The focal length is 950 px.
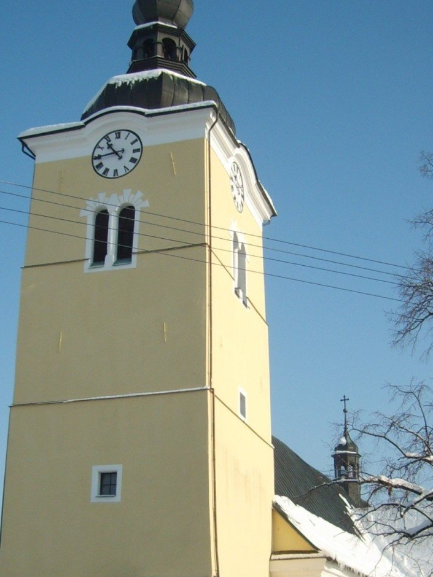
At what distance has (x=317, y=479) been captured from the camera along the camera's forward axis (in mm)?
31237

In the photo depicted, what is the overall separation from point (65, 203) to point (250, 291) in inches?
208

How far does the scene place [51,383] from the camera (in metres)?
21.3

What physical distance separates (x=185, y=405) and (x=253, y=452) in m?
3.50

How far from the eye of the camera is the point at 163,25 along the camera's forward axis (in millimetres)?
25970

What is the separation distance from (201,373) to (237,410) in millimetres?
2250

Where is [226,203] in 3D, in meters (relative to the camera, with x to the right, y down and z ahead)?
(0.26, -2.10, 23.88)

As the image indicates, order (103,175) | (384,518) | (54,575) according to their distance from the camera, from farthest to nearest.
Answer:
(103,175) → (54,575) → (384,518)

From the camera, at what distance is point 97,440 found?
20.5m

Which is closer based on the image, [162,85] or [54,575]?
[54,575]

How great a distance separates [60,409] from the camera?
2100 cm

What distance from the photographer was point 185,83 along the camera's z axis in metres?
24.4

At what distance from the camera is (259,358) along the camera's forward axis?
25034mm

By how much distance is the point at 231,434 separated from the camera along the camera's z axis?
2132 cm

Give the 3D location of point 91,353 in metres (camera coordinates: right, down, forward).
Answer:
(-2.79, 1.47, 21.37)

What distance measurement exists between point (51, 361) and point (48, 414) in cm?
125

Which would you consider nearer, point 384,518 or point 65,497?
point 384,518

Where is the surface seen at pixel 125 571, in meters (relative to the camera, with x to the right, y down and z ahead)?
(-1.86, 5.77, 19.12)

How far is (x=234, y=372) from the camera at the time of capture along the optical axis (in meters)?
22.4

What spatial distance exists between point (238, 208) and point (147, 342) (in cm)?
556

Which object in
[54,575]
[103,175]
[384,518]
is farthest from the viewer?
[103,175]

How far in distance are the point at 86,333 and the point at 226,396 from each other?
3.49 metres

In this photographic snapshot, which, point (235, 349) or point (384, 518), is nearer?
point (384, 518)
